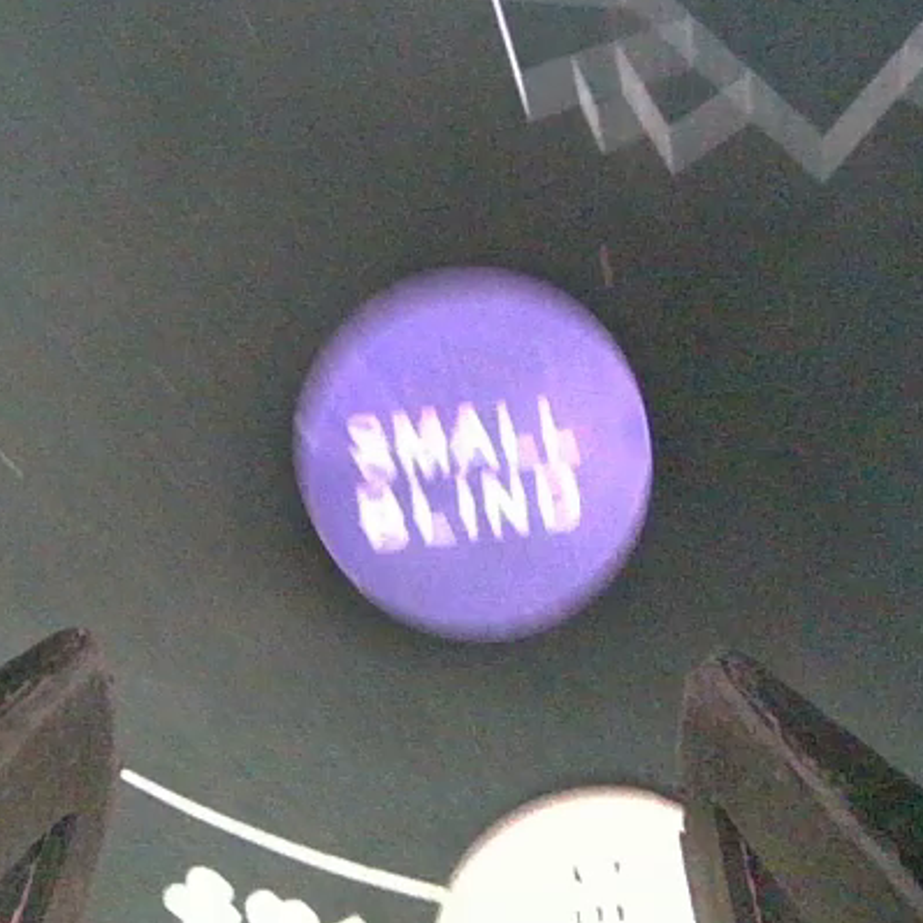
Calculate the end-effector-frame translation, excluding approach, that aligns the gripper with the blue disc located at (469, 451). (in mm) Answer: 8 mm to the right, 10 mm up.
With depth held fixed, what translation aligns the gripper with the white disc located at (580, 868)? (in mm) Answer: 25 mm to the right, 45 mm down.
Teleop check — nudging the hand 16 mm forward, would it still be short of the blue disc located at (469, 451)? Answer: Yes.
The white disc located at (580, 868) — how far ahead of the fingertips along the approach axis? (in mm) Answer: 12 mm.
